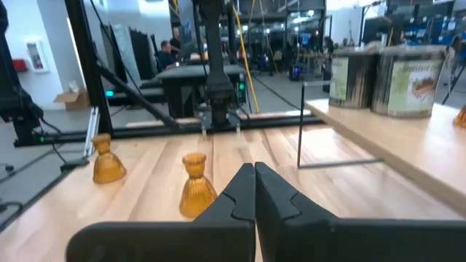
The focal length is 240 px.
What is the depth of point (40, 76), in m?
4.658
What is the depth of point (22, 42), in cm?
442.9
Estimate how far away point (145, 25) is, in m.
5.179
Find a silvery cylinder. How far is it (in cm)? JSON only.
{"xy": [410, 65], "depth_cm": 30.4}
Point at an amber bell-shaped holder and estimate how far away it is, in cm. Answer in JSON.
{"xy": [109, 168], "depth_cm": 49.9}
